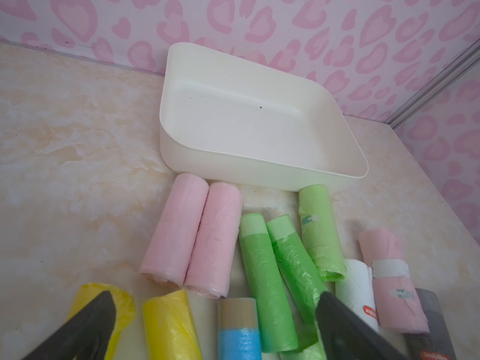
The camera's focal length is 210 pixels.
Before I pick it up, is the green roll at column 276, row 322 wider than 70 millimetres? Reply YES or NO. NO.
Please tell me the depth of the green roll at column 276, row 322 as seen from the camera. Use a full sentence. The depth at the green roll at column 276, row 322 is 221 millimetres.
I'd like to know which is nearer the camera: the shallow cream-white plastic storage box at column 255, row 125 or the red label at column 430, row 357. Use a full sentence. The nearer to the camera, of the shallow cream-white plastic storage box at column 255, row 125 and the red label at column 430, row 357, is the red label.
